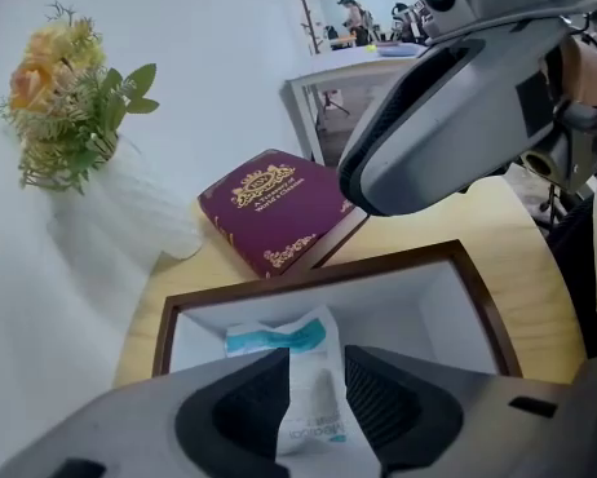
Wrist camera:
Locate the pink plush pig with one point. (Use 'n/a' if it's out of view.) n/a
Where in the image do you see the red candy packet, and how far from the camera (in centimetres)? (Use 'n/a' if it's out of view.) n/a
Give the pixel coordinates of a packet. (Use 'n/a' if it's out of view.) <312, 375>
